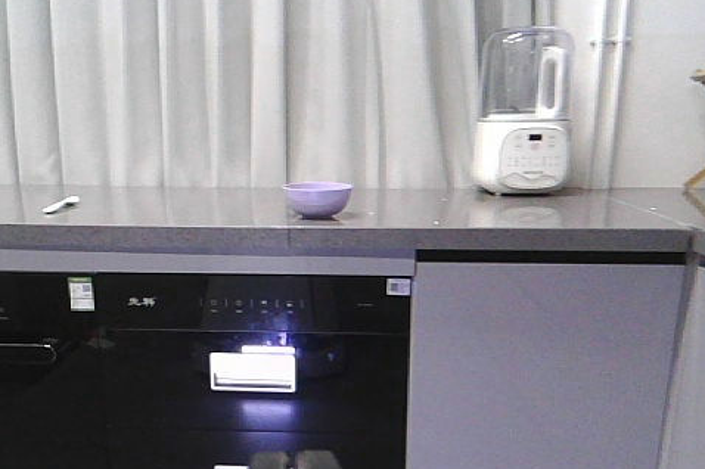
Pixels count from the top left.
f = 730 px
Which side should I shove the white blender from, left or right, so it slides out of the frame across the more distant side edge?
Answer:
Right
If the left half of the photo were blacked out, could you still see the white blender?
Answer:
Yes
